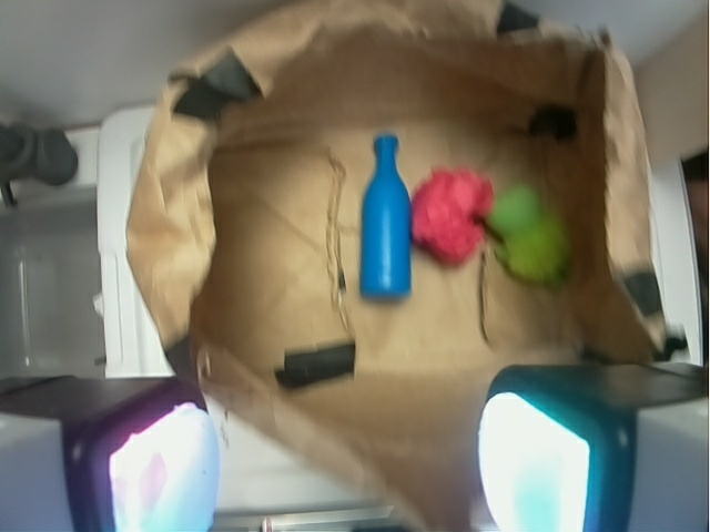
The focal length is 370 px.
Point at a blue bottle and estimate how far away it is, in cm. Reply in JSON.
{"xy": [386, 224], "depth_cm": 23.1}
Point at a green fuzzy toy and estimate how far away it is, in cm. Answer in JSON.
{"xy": [531, 237], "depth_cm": 23.0}
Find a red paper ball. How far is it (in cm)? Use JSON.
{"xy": [450, 213], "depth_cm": 21.9}
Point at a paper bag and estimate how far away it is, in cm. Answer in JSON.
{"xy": [166, 211], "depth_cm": 15.5}
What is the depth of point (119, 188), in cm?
26.3
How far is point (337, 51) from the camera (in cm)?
19.4
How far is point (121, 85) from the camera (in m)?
0.244
